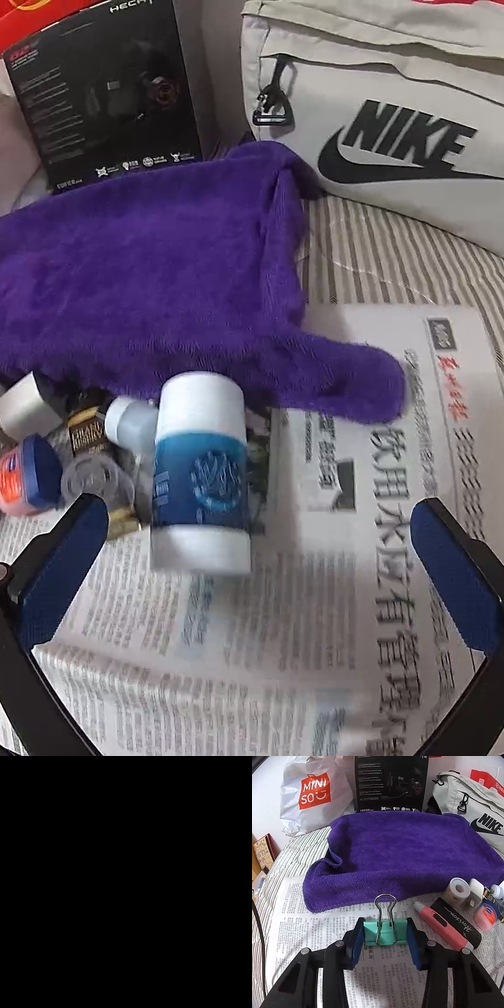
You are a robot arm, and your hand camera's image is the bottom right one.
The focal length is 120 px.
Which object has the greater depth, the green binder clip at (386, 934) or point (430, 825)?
point (430, 825)
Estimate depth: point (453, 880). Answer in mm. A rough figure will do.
120 mm
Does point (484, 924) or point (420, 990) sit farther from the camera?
point (484, 924)
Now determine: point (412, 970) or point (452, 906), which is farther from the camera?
point (452, 906)
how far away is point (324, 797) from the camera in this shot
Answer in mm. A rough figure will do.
213 mm
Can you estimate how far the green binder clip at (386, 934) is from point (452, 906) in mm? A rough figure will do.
88 mm
